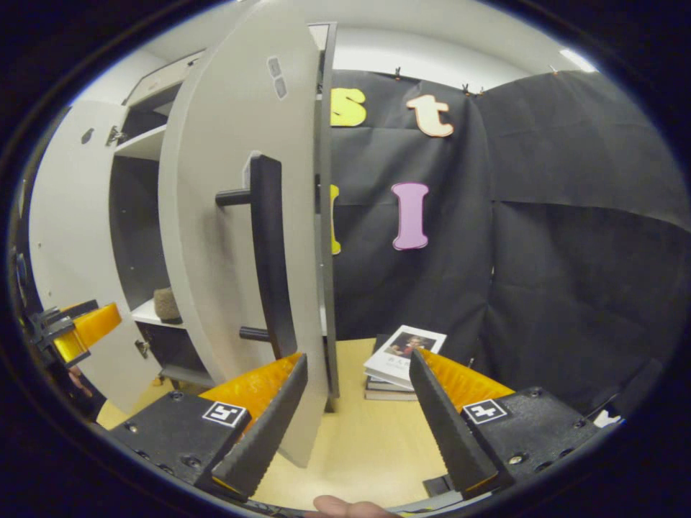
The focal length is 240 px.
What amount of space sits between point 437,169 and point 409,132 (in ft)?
0.735

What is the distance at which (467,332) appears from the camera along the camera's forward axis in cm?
103.8

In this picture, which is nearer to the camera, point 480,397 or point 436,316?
point 480,397

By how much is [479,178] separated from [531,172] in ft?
0.848

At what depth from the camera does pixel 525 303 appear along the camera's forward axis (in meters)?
0.735

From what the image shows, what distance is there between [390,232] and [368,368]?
617 millimetres

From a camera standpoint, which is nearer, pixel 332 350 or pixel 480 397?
pixel 480 397

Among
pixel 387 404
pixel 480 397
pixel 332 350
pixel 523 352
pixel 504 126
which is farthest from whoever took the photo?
pixel 523 352

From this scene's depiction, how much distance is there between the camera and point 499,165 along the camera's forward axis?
28.59 inches

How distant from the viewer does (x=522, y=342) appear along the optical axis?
748 mm

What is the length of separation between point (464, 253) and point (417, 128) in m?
0.670

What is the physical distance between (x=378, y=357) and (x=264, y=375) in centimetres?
58.9

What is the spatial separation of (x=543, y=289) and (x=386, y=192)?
791 mm

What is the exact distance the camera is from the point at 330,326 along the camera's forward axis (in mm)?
381

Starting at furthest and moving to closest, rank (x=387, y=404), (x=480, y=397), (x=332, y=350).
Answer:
(x=387, y=404)
(x=332, y=350)
(x=480, y=397)

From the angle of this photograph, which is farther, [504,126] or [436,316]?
[436,316]

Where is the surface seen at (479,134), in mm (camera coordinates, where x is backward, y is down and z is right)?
(-748, -637, 589)

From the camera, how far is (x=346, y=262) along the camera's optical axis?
99.0 cm

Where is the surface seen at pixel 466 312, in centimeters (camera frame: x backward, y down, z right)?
(-100.6, 30.0, 59.9)

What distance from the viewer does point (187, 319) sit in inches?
4.62

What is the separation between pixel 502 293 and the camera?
0.857m

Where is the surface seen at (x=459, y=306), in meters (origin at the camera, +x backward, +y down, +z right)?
(-1.009, 0.264, 0.558)

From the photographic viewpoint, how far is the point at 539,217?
1.998 ft
